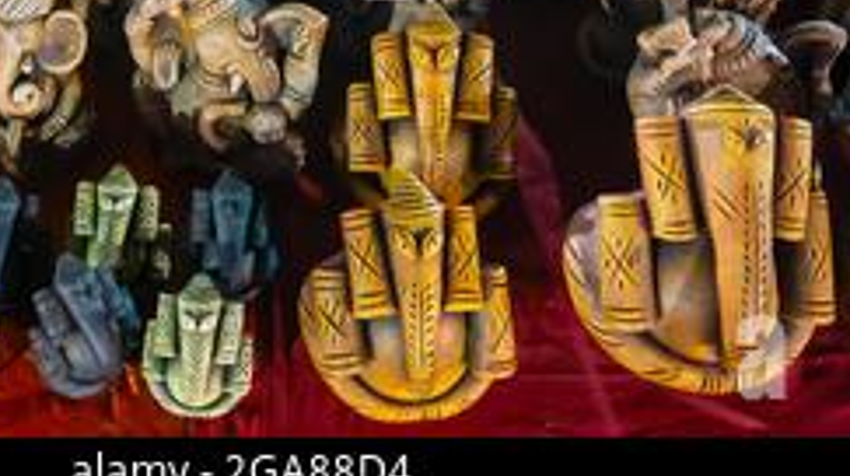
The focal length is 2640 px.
How far away does the elephant figurine located at x=708, y=250 sit from the point where this was shot? In mm, please. The image puts the elephant figurine located at x=708, y=250 at a depth of 1060 mm.
How wide should I open the fingers to get around the elephant figurine located at x=708, y=250? In mm, please. The real width of the elephant figurine located at x=708, y=250 is roughly 107 mm.
